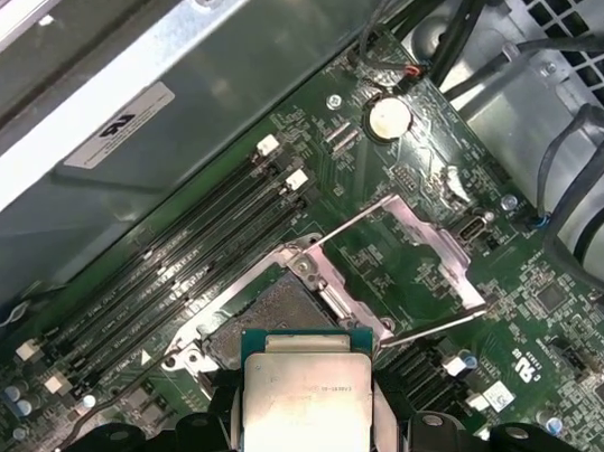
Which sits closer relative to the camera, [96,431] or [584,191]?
[96,431]

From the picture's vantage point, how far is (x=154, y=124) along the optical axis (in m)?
0.123

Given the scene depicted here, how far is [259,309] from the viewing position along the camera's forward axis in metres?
0.221

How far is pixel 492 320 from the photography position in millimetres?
232

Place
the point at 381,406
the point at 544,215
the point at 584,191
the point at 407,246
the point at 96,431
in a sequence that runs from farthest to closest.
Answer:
the point at 407,246 → the point at 544,215 → the point at 584,191 → the point at 381,406 → the point at 96,431

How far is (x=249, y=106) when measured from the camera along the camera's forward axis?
18.9 centimetres

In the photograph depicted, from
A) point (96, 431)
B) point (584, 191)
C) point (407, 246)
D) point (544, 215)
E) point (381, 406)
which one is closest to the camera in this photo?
point (96, 431)

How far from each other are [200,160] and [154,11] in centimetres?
14.4

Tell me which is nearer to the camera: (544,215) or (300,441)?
(300,441)

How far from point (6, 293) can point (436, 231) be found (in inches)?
7.67

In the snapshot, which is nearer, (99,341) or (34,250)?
(34,250)

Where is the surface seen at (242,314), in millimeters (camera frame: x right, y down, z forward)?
(-30, 44, 221)

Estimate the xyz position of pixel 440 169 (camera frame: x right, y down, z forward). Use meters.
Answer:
(0.070, -0.029, 0.226)

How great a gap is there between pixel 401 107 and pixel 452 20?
2.35 inches

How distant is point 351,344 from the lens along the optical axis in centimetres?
15.0

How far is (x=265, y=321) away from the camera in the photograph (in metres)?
0.222

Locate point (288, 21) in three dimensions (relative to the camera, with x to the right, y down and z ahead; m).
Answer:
(-0.004, -0.060, 0.128)

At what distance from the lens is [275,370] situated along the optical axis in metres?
0.144

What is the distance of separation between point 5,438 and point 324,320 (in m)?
0.176

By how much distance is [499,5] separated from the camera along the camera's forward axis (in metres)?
0.240

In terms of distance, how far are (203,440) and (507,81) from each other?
9.12 inches

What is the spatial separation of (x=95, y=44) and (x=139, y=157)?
0.238ft

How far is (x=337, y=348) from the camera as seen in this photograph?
14.9cm
